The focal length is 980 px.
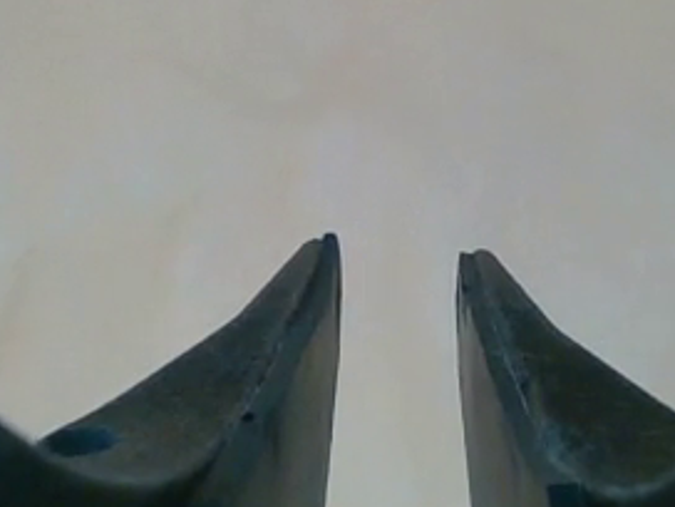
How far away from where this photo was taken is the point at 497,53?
22.0 cm

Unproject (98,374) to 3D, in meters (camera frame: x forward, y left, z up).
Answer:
(0.315, 0.074, -0.036)

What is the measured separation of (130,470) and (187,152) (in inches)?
8.05

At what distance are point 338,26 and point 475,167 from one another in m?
0.048

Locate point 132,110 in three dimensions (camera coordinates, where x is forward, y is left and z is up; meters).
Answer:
(0.263, 0.054, 0.039)

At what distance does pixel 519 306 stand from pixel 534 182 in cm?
12.4

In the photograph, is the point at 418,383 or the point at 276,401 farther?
the point at 418,383

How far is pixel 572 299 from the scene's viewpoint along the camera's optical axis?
246 millimetres

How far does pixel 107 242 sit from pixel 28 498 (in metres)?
0.251

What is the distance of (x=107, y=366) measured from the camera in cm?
31.2

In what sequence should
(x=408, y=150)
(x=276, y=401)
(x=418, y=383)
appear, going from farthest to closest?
(x=418, y=383)
(x=408, y=150)
(x=276, y=401)

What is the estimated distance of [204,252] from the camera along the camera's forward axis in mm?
278

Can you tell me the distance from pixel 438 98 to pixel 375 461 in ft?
0.382

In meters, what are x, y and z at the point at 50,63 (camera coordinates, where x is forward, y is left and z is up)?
(0.264, 0.077, 0.052)

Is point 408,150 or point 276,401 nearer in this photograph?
point 276,401

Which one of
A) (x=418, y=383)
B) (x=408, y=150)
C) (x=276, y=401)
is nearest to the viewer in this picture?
(x=276, y=401)

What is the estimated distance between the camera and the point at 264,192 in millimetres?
262

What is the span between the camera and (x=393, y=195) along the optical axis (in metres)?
0.248

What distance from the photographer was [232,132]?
256 mm

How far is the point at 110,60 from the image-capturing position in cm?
25.8

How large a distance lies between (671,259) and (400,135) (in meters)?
0.072

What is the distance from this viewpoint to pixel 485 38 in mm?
220
